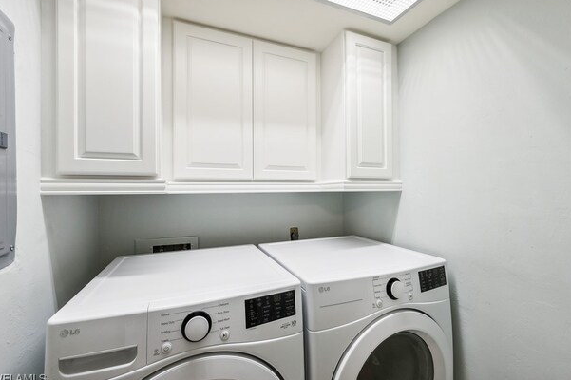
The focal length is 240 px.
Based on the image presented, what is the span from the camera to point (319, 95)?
1447 mm

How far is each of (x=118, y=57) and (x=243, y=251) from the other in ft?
3.25

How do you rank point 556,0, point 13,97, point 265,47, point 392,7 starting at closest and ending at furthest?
1. point 13,97
2. point 556,0
3. point 392,7
4. point 265,47

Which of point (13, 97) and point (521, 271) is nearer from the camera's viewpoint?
point (13, 97)

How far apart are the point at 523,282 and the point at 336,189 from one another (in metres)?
0.80

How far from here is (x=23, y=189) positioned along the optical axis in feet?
2.17

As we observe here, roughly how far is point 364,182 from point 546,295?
0.78m

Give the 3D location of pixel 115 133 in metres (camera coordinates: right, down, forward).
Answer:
(-0.62, -0.20, 0.85)

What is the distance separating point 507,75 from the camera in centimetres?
90

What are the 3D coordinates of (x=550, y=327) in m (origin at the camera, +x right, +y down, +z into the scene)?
(0.90, 0.47, 0.81)

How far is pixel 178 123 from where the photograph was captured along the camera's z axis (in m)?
1.14

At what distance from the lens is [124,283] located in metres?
0.83

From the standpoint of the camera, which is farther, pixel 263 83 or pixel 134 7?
pixel 263 83

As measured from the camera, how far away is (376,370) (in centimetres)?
103

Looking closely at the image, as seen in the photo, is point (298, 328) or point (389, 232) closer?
point (298, 328)

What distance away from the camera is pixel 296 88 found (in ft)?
4.52

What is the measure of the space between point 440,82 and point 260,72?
0.91 metres

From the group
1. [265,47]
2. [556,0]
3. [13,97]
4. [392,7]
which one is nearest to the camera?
[13,97]

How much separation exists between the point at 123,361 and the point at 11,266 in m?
0.38

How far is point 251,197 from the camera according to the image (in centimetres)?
154

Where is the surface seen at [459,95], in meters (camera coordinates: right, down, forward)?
(0.79, -0.43, 1.07)

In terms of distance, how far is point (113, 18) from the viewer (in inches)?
33.2

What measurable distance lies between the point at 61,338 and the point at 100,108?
71 cm
